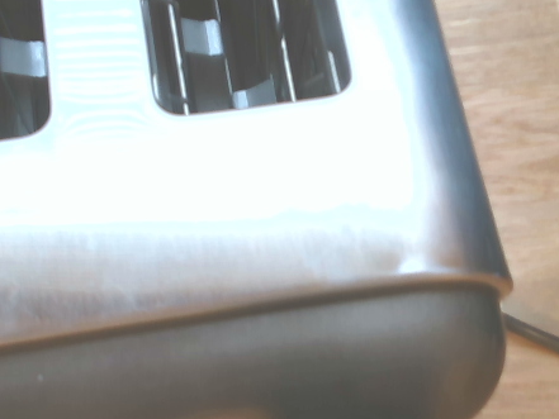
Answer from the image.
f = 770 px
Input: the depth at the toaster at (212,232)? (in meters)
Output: Approx. 0.132 m
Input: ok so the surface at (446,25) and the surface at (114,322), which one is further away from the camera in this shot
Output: The surface at (446,25)
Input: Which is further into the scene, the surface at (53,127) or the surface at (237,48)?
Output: The surface at (237,48)
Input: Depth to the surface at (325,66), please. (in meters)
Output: Approx. 0.158 m
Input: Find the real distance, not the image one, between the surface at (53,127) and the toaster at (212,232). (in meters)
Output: Approx. 0.035 m
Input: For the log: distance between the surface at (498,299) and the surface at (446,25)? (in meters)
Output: Approx. 0.243 m
